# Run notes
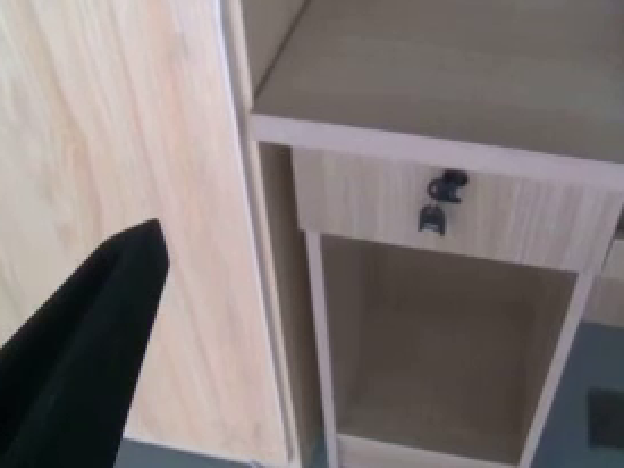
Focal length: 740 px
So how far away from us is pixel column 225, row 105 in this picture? About 57.9 centimetres.
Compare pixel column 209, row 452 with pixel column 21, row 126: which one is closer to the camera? Pixel column 21, row 126, by the look of it.
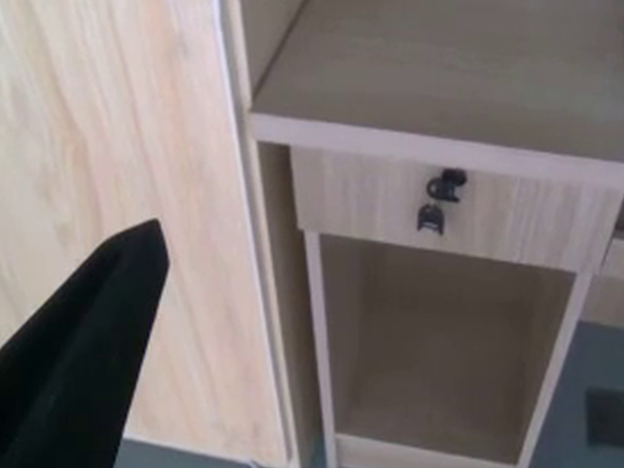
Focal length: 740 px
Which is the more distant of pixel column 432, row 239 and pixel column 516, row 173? Pixel column 432, row 239 is further away.
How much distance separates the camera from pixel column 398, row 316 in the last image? I'd estimate 105.0 centimetres.
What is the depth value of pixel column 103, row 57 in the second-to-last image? I'd say 57.7 centimetres.
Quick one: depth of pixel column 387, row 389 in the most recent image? 98.2 centimetres.
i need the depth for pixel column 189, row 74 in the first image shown 56.7 centimetres, roughly.
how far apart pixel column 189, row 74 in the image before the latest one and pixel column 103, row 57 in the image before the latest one My estimate is 6.6 centimetres.
